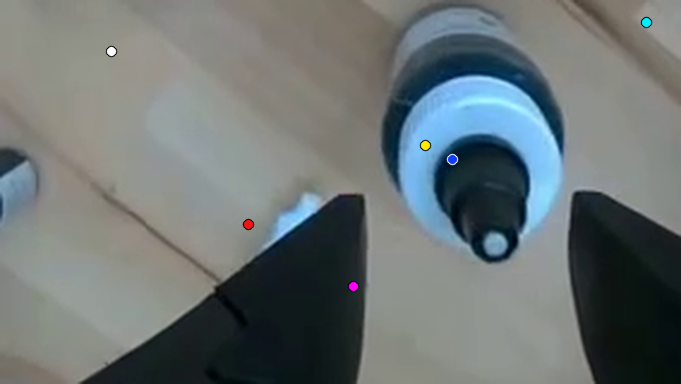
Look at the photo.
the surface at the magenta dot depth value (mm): 92
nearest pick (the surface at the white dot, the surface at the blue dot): surface at the blue dot
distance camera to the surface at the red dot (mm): 239
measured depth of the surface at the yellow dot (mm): 127
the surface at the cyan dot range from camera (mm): 204
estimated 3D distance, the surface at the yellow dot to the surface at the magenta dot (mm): 41
